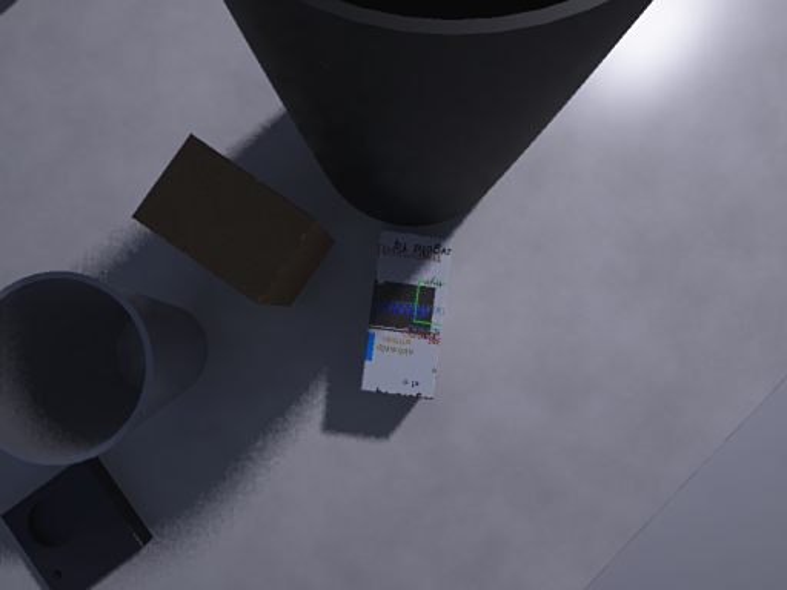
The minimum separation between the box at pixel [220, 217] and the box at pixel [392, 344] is 3 cm.
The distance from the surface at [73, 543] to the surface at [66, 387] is 10 cm.
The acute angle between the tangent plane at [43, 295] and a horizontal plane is 82°.
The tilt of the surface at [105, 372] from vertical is 8°.
